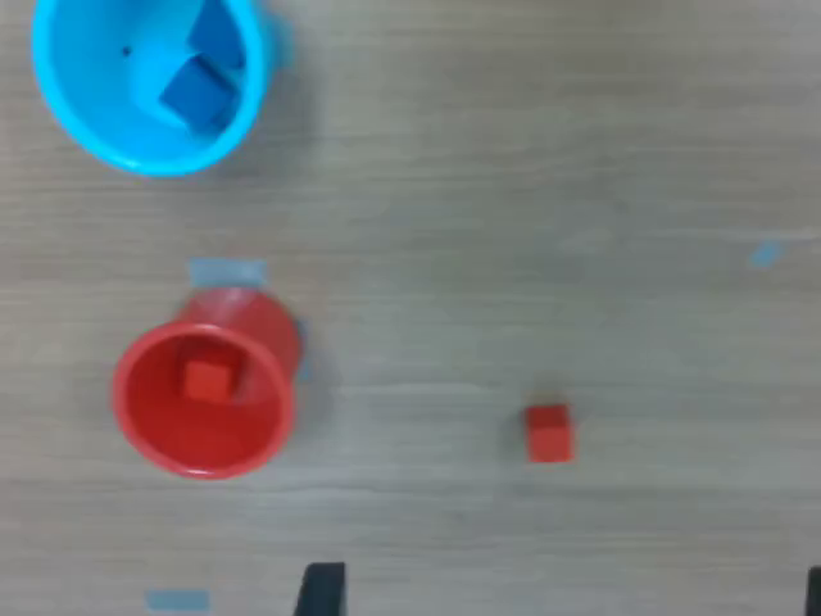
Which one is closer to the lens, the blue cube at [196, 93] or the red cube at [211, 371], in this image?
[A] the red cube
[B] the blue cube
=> [B] the blue cube
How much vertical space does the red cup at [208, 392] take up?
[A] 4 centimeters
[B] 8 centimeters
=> [B] 8 centimeters
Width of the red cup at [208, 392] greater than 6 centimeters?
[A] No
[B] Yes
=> [B] Yes
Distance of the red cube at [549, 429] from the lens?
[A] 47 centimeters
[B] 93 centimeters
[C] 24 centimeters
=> [A] 47 centimeters
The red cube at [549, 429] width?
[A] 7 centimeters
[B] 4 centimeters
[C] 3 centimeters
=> [C] 3 centimeters
